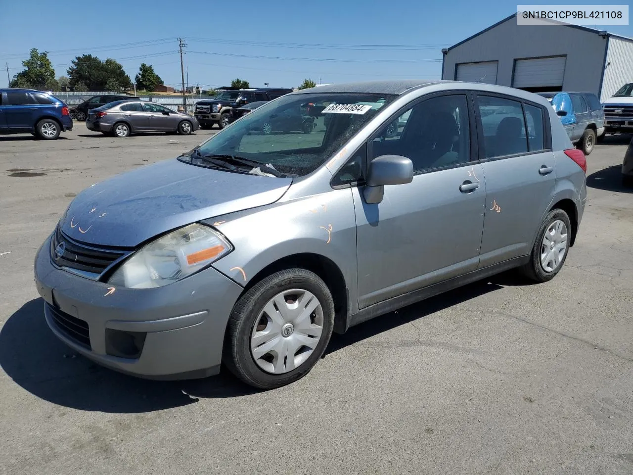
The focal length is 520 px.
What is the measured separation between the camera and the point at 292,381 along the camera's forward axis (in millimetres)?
3139

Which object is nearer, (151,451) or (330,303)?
(151,451)

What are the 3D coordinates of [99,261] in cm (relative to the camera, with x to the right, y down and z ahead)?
(-114, 12, 274)

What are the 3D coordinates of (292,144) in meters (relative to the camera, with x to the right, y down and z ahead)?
(-0.18, -0.68, 3.79)

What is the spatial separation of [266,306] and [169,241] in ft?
2.07

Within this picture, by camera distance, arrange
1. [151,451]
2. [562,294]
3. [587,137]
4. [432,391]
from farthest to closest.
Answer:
[587,137]
[562,294]
[432,391]
[151,451]

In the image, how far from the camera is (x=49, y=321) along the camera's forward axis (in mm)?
3090

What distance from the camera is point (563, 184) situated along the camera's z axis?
15.3 ft

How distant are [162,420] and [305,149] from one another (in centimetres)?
194

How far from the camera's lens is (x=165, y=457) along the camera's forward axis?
8.23 ft

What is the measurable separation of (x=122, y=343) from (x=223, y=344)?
1.70 ft

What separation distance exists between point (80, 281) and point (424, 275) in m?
2.24

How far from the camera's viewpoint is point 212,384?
3160 mm

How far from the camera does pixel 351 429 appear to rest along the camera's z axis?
9.00ft

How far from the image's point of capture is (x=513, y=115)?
4457mm

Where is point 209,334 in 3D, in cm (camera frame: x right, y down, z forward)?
(-56, 51, 272)

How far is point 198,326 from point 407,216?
5.09 ft

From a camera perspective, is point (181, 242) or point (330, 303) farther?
point (330, 303)

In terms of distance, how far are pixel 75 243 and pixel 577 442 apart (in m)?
2.88

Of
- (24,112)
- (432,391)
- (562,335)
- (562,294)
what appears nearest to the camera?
(432,391)

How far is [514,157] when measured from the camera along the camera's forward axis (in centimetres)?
429

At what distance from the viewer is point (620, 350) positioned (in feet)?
12.1

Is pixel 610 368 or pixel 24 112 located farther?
pixel 24 112
